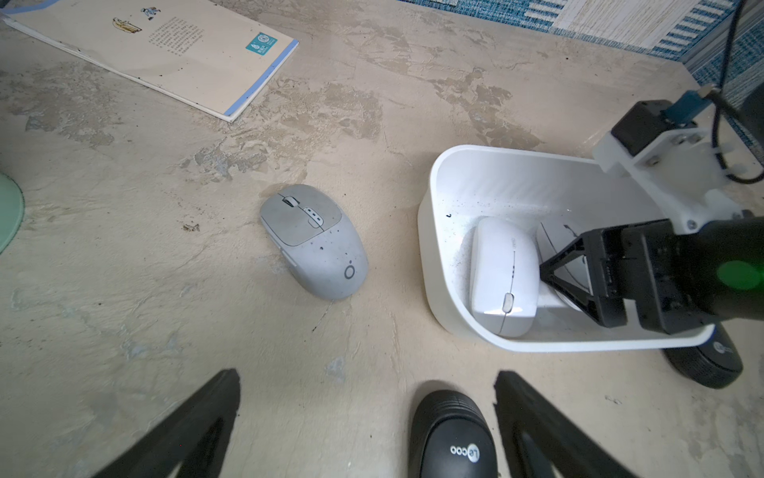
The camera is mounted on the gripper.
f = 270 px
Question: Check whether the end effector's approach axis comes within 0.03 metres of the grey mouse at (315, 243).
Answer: no

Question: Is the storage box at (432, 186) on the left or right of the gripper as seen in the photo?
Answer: It's right for the storage box at (432, 186).

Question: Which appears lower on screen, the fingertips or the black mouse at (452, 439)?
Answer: The black mouse at (452, 439) is lower in the picture.

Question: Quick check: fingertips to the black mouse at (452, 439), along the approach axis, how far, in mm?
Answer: Roughly 38 millimetres.

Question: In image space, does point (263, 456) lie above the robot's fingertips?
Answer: No.

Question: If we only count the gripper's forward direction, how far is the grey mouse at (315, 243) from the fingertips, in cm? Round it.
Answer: About 12 centimetres.

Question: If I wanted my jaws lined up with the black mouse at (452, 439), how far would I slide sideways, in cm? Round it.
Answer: About 6 centimetres right, I think.

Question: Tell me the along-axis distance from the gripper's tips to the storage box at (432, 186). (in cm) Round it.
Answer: About 14 centimetres along the axis.

